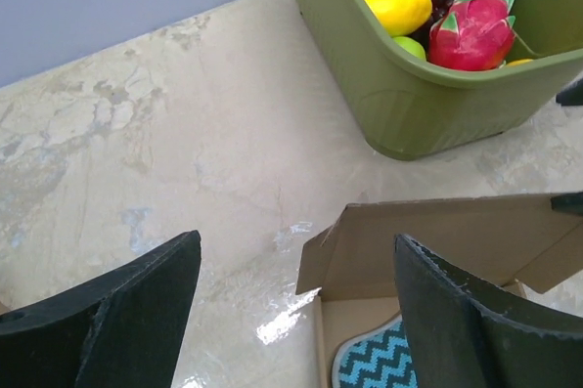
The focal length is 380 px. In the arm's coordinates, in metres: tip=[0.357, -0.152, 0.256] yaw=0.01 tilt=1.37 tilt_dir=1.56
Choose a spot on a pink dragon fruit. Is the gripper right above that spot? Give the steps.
Pink dragon fruit: at (476, 28)
Where the gripper would land: (287, 335)
Error right in the image: about 0.201 m
Error up in the image: about 0.304 m
Image right, in the arm's axes = (cos(yaw), sin(yaw)) = (cos(0.01), sin(0.01)) = (1.000, 0.010)
Image up, in the arm's axes = (-sin(yaw), cos(yaw)) = (-0.010, 1.000)
Move = error right * image right + error up * image up = 0.201 * (1.000, 0.010) + 0.304 * (-0.010, 1.000) = (0.198, 0.306) m
New position = tip + move = (0.357, -0.152) + (0.198, 0.306) = (0.555, 0.154) m
Distance to move = sqrt(0.198^2 + 0.306^2) = 0.364 m
Lined up (within 0.02 m)? 0.364 >= 0.02, so no
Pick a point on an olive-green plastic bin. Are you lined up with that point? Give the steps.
Olive-green plastic bin: at (427, 116)
Where the gripper would land: (287, 335)
Error right in the image: about 0.128 m
Error up in the image: about 0.181 m
Image right, in the arm's axes = (cos(yaw), sin(yaw)) = (cos(0.01), sin(0.01)) = (1.000, 0.010)
Image up, in the arm's axes = (-sin(yaw), cos(yaw)) = (-0.010, 1.000)
Move = error right * image right + error up * image up = 0.128 * (1.000, 0.010) + 0.181 * (-0.010, 1.000) = (0.126, 0.182) m
New position = tip + move = (0.357, -0.152) + (0.126, 0.182) = (0.483, 0.030) m
Distance to move = sqrt(0.126^2 + 0.182^2) = 0.221 m
Lined up (within 0.02 m)? 0.221 >= 0.02, so no
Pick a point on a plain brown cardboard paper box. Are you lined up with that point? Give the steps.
Plain brown cardboard paper box: at (437, 238)
Where the gripper would land: (287, 335)
Error right in the image: about 0.104 m
Error up in the image: about 0.046 m
Image right, in the arm's axes = (cos(yaw), sin(yaw)) = (cos(0.01), sin(0.01)) = (1.000, 0.010)
Image up, in the arm's axes = (-sin(yaw), cos(yaw)) = (-0.010, 1.000)
Move = error right * image right + error up * image up = 0.104 * (1.000, 0.010) + 0.046 * (-0.010, 1.000) = (0.104, 0.047) m
New position = tip + move = (0.357, -0.152) + (0.104, 0.047) = (0.461, -0.105) m
Distance to move = sqrt(0.104^2 + 0.047^2) = 0.114 m
Lined up (within 0.02 m)? 0.114 >= 0.02, so no
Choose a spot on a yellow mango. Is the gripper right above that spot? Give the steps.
Yellow mango: at (398, 7)
Where the gripper would land: (287, 335)
Error right in the image: about 0.113 m
Error up in the image: about 0.328 m
Image right, in the arm's axes = (cos(yaw), sin(yaw)) = (cos(0.01), sin(0.01)) = (1.000, 0.010)
Image up, in the arm's axes = (-sin(yaw), cos(yaw)) = (-0.010, 1.000)
Move = error right * image right + error up * image up = 0.113 * (1.000, 0.010) + 0.328 * (-0.010, 1.000) = (0.110, 0.329) m
New position = tip + move = (0.357, -0.152) + (0.110, 0.329) = (0.467, 0.177) m
Distance to move = sqrt(0.110^2 + 0.329^2) = 0.347 m
Lined up (within 0.02 m)? 0.347 >= 0.02, so no
